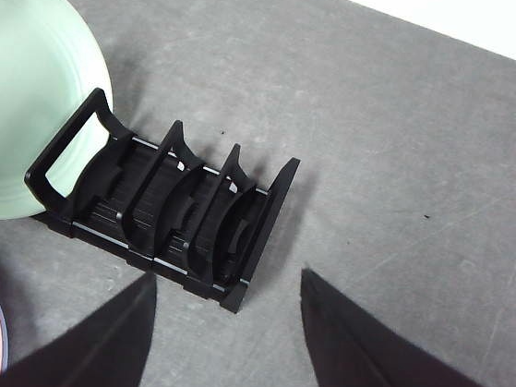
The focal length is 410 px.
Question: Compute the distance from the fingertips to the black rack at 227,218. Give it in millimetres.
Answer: 247

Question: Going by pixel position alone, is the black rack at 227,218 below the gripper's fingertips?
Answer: Nope

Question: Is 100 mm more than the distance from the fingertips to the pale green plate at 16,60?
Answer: Nope

